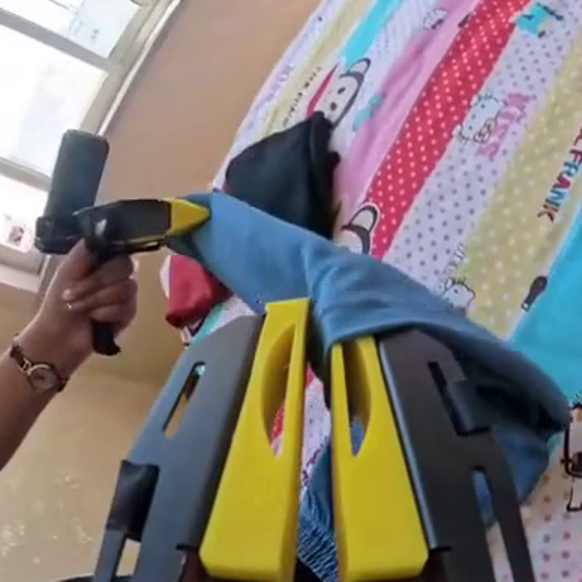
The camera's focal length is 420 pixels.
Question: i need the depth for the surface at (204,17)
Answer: Roughly 128.1 centimetres.

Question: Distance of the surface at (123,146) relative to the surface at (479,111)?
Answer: Roughly 123.2 centimetres in a straight line.

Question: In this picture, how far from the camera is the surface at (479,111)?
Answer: That's 52.5 centimetres.

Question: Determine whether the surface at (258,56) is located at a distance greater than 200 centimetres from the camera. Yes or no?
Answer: no

